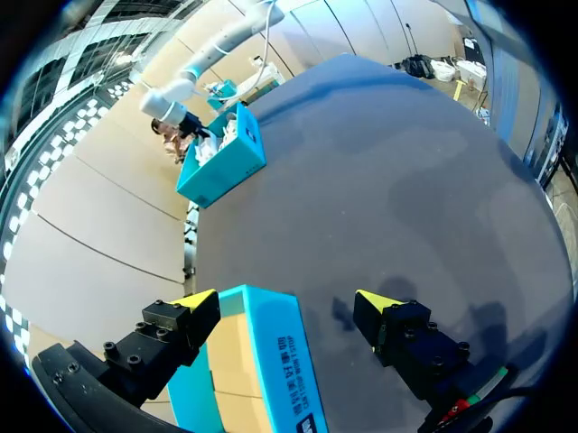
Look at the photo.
### From this vantage point, how far off is the surface at (x=439, y=227)?
Around 259 mm.

### Compute the depth of the surface at (x=266, y=360) in camera coordinates.
Depth: 199 mm.

### which of the surface at (x=252, y=182) and the surface at (x=238, y=294) does the camera see from farther away
The surface at (x=252, y=182).

### Is the distance from the camera to the surface at (x=316, y=120) smaller than the distance from the camera to the surface at (x=345, y=221)? (yes/no)
no

